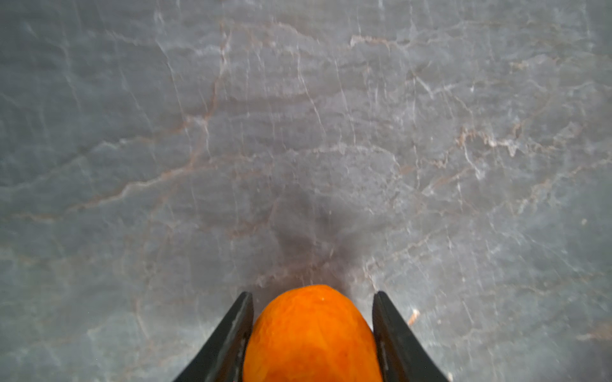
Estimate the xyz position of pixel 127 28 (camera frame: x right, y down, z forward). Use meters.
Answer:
(-0.089, -0.072, 0.104)

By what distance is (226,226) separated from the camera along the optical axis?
0.356 ft

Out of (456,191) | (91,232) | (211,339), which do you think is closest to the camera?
(211,339)

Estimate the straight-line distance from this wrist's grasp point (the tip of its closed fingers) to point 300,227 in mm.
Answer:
36

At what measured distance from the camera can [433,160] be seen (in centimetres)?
12.2

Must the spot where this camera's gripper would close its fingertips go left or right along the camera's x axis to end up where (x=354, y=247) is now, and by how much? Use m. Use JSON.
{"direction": "right", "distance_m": 0.026}

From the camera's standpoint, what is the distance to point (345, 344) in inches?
2.90

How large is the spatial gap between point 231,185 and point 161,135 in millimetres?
41

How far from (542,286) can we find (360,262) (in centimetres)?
11.7

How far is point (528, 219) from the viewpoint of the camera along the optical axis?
5.09 inches

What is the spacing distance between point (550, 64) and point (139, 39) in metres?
0.235

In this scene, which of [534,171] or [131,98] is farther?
[534,171]

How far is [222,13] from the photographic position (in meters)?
0.109

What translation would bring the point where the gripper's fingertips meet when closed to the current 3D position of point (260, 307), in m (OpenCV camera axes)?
(-0.024, 0.008, 0.016)

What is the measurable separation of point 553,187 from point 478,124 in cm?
6.2

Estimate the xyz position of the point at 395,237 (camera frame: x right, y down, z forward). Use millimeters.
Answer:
(48, 27, 119)

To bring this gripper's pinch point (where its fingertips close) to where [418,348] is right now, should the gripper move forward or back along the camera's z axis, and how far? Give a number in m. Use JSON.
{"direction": "back", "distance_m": 0.030}

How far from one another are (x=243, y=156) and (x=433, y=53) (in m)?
0.121

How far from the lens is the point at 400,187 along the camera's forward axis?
12.0cm

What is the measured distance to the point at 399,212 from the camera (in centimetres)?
11.9

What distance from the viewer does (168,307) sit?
105 millimetres

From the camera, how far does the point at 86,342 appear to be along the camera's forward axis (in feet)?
0.330

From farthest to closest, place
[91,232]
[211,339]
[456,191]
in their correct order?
[456,191] → [91,232] → [211,339]

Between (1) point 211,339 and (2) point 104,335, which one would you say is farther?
(2) point 104,335

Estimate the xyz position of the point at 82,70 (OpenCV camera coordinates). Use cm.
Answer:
(-10.8, -5.1, 10.2)

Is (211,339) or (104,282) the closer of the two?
(211,339)

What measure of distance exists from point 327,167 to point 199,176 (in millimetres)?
66
